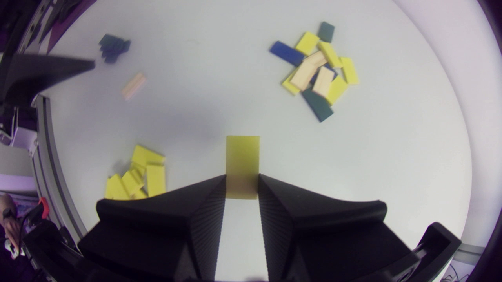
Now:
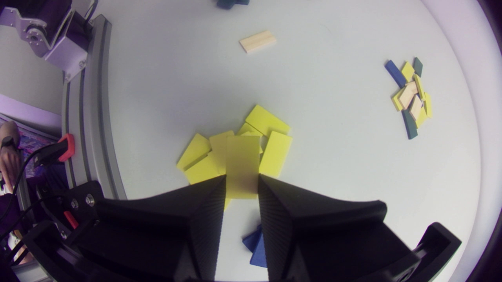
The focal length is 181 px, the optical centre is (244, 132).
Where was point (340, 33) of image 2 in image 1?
[210, 39]
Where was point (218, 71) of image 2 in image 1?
[112, 123]
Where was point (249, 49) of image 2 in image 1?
[127, 96]
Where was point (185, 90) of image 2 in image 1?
[96, 145]
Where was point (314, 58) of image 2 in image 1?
[180, 80]
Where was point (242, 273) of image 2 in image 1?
hidden
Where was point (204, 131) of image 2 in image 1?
[113, 174]
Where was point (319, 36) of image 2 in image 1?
[185, 54]
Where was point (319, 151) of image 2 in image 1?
[197, 169]
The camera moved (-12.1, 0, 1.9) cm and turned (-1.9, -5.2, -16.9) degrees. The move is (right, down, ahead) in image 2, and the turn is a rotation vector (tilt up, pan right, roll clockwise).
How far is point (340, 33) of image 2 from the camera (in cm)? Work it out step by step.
In image 1: (210, 39)
Lens distortion: too large to triangulate
Estimated depth ≈ 19.5 cm
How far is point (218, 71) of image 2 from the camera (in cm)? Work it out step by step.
In image 1: (112, 123)
Lens distortion: too large to triangulate
Estimated depth ≈ 19.1 cm
